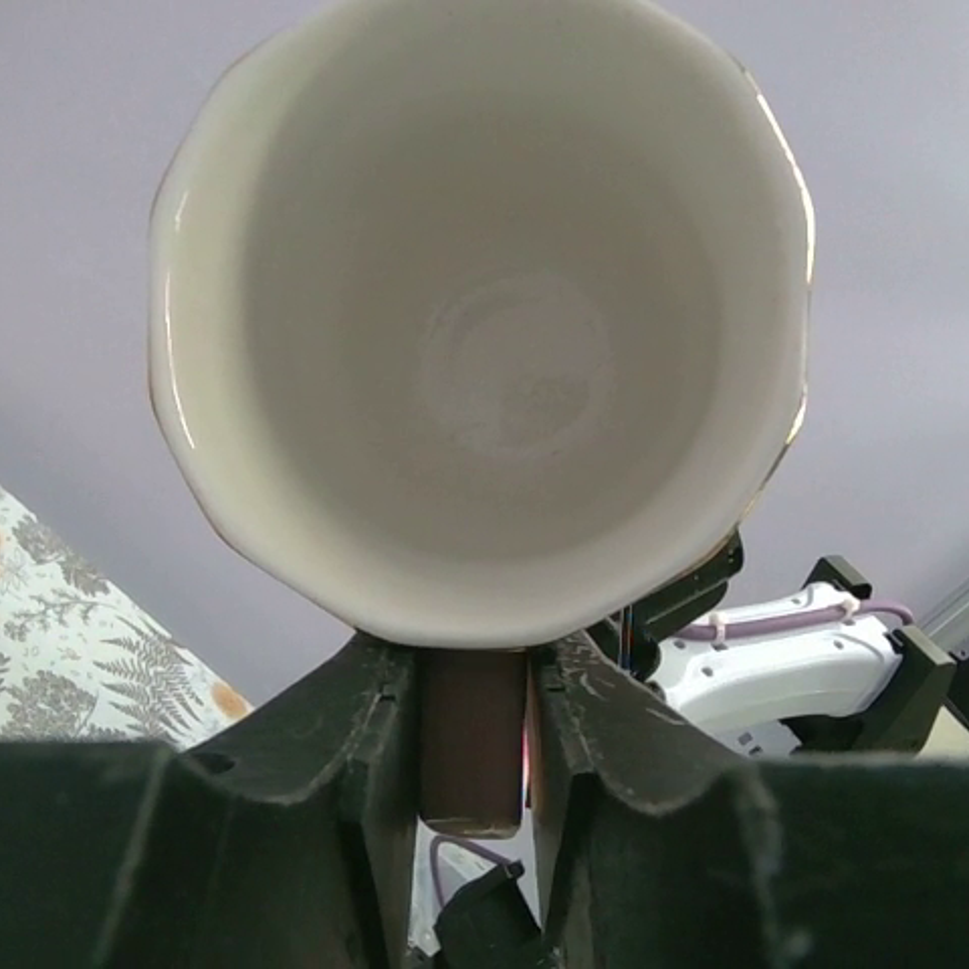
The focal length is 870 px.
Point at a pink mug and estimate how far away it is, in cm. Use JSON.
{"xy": [481, 303], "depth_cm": 13.2}
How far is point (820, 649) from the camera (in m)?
0.46
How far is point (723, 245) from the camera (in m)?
0.11
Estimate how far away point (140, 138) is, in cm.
70.8
